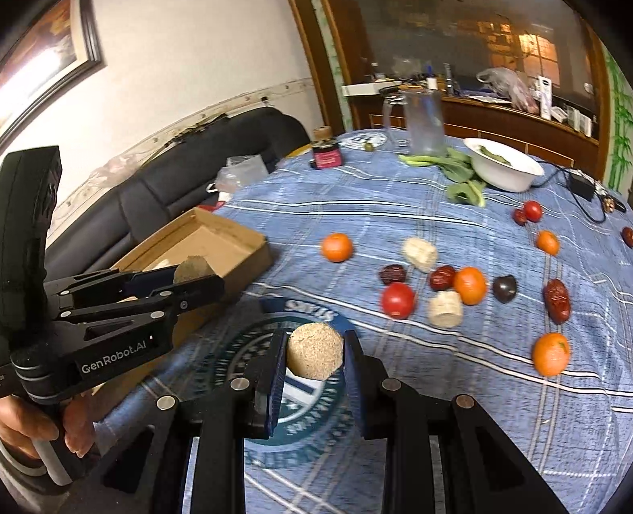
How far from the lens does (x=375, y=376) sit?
78mm

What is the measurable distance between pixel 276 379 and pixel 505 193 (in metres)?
0.416

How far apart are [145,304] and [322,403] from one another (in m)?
0.136

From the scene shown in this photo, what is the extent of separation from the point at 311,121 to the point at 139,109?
111.8 centimetres

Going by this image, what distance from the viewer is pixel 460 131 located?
2.508ft

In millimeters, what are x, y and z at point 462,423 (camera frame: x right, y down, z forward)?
(42, 47, 50)

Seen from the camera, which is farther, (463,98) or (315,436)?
(463,98)

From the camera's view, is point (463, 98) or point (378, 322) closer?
point (378, 322)

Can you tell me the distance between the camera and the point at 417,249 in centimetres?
22.8

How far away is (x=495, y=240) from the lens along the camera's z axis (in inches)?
8.31

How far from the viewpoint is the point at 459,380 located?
14.4cm

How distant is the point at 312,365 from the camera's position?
0.103m

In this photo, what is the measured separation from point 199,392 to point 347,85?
1.396 m

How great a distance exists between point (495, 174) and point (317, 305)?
0.333 m

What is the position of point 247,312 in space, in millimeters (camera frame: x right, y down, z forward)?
(-71, 56, 241)

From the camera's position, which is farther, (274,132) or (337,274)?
(274,132)

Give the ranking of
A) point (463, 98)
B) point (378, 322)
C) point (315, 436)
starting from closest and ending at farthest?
1. point (315, 436)
2. point (378, 322)
3. point (463, 98)

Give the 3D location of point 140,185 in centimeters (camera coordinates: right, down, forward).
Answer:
(-79.6, -34.0, 88.1)

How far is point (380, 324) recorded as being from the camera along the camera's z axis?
0.200 meters

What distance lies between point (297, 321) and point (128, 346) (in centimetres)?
16.0

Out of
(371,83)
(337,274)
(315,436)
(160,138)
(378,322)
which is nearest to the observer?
(315,436)

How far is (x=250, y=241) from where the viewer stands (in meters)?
0.294

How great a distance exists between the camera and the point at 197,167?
1018 mm
